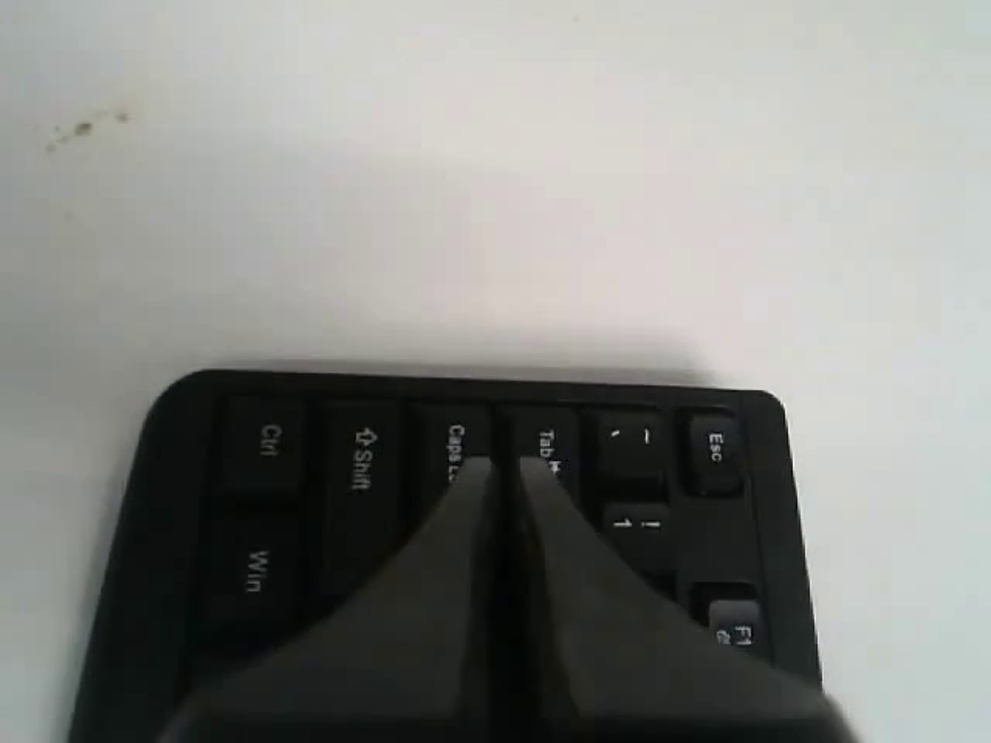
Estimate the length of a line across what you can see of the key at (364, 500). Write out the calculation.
Physical span ≈ 1.4 cm
Endpoints: (325, 498), (398, 502)
Span in pixels = √((398 - 325)² + (502 - 498)²) = 73 px
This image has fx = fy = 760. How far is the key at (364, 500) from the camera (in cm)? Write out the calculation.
Distance = focal length × physical span / span in pixels = 760 × 1.4 / 73 = 14.6 cm
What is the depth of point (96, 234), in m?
0.180
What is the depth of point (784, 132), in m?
0.225
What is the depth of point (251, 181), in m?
0.191
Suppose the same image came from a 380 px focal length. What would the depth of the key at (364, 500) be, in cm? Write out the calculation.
Distance = focal length × physical span / span in pixels = 380 × 1.4 / 73 = 7.3 cm
